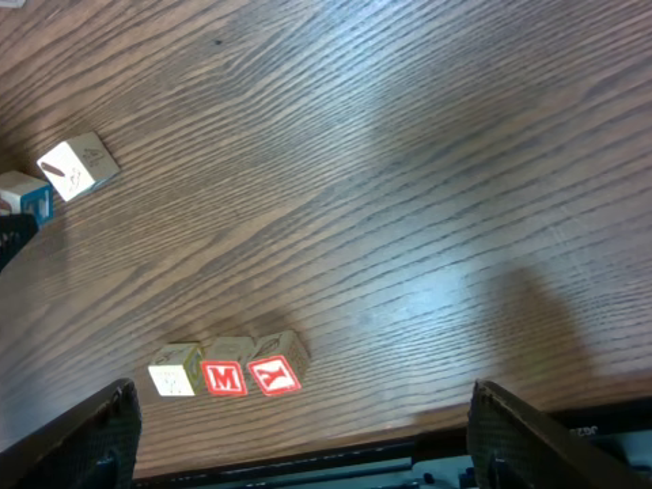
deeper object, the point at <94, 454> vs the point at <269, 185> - The point at <269, 185>
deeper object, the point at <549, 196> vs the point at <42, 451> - The point at <549, 196>
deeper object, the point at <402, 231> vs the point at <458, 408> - The point at <458, 408>
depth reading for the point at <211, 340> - 34.1cm
